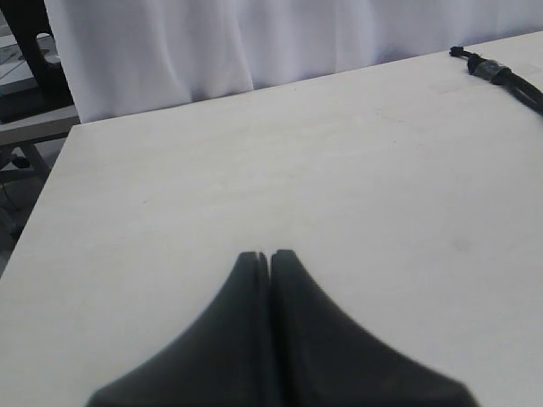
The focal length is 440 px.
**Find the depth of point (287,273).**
Somewhere near 10.1 cm.

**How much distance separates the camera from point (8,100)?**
Its depth is about 76.4 cm.

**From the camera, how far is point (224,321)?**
Looks like 8.1 cm.

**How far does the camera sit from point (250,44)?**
Point (250,44) sits about 62.4 cm away.

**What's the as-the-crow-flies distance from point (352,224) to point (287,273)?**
Around 29.8 cm, point to point.

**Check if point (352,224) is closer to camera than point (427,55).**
yes

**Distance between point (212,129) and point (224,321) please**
The distance is about 51.1 cm.

